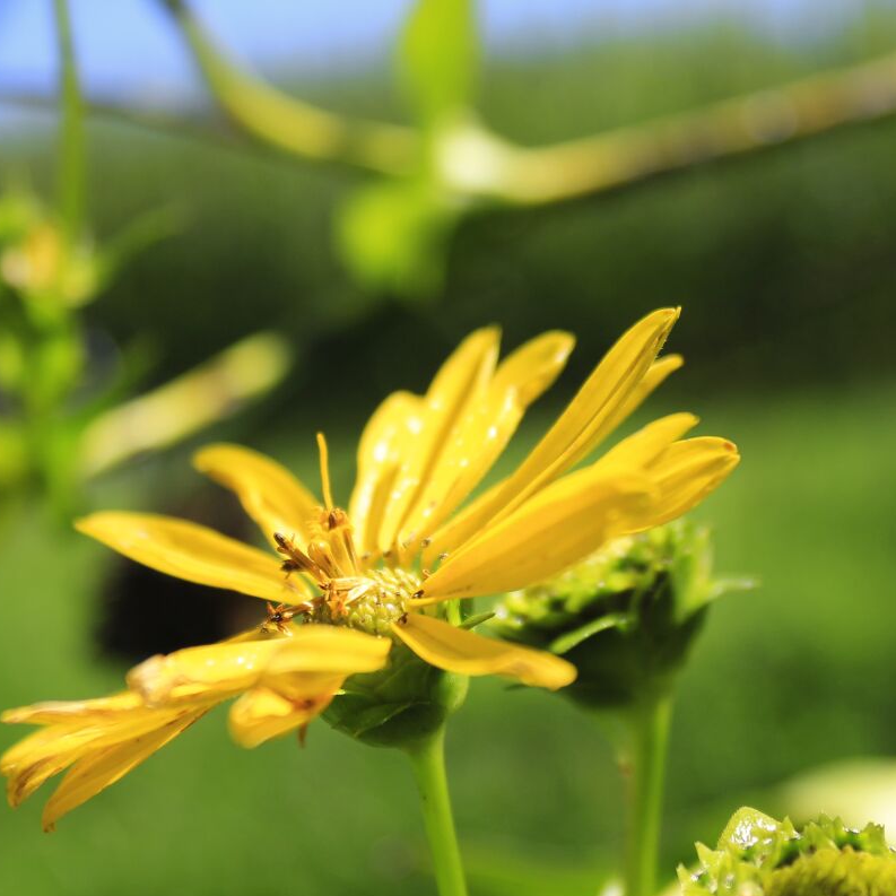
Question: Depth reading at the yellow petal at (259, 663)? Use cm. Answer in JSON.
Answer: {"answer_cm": 18.6}

